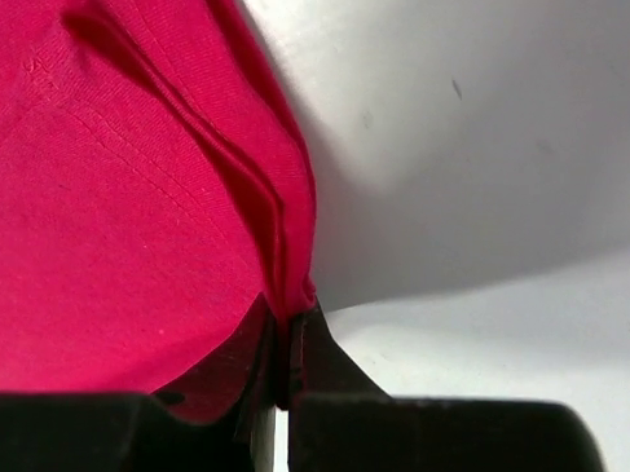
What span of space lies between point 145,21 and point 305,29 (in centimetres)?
3.4

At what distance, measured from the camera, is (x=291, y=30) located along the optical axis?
10.2 centimetres

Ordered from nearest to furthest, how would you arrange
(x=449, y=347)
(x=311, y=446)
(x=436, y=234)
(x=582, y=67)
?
(x=311, y=446)
(x=582, y=67)
(x=436, y=234)
(x=449, y=347)

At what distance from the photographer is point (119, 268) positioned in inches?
6.00

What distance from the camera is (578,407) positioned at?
152mm

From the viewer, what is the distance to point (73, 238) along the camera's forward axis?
0.149 m

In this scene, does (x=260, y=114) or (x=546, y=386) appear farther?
(x=546, y=386)

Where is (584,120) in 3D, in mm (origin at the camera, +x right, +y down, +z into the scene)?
(53, -23, 101)

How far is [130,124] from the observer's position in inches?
4.79

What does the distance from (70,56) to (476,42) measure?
0.287ft

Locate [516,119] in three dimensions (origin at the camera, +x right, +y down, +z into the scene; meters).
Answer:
(0.041, -0.024, 0.104)

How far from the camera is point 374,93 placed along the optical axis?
0.107 m

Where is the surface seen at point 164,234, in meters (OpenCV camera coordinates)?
(-0.042, 0.000, 0.141)

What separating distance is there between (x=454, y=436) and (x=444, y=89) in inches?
3.32

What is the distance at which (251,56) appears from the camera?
10.6cm

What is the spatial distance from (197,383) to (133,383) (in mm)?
117

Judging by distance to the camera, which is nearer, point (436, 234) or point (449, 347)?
point (436, 234)

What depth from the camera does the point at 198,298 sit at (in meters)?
0.153

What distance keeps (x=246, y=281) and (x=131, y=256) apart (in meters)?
0.035

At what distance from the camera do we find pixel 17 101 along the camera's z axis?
12.4cm

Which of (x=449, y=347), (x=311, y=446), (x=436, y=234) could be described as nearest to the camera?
(x=311, y=446)
